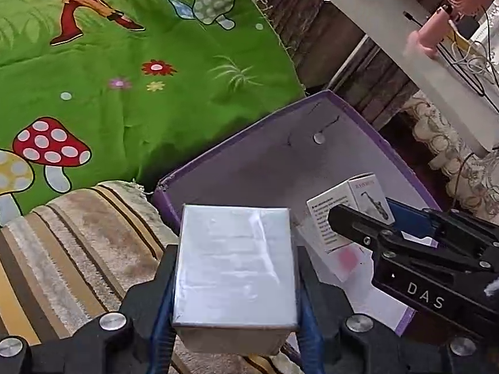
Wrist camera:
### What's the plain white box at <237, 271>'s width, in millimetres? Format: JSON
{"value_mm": 34}

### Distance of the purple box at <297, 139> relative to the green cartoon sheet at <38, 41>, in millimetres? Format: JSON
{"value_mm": 376}

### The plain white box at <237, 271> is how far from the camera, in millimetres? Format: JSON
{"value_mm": 97}

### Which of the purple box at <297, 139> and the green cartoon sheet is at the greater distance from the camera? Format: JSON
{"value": "purple box"}

